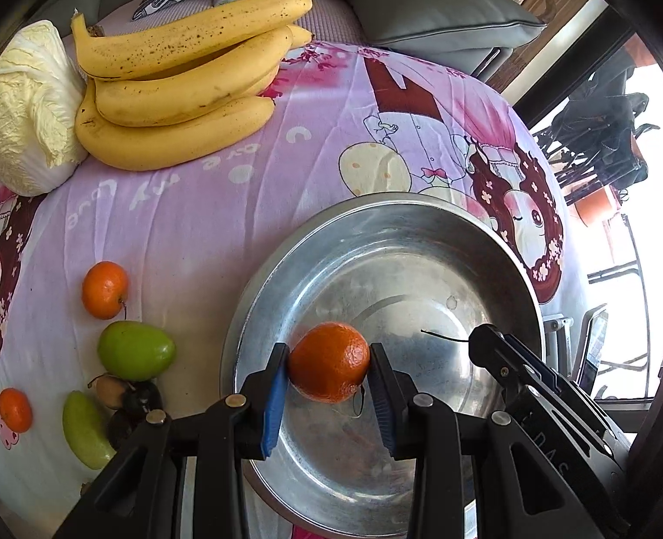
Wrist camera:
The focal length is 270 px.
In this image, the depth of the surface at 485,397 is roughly one hundred sixty-nine millimetres.
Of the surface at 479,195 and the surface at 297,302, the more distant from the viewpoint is the surface at 479,195.
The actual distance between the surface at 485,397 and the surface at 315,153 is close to two hundred thirty-two millimetres.
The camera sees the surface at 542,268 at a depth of two hundred twelve millimetres.
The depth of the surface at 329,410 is one hundred forty-seven millimetres.
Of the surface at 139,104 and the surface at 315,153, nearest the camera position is the surface at 139,104.
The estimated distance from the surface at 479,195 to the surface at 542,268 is one hundred five millimetres.
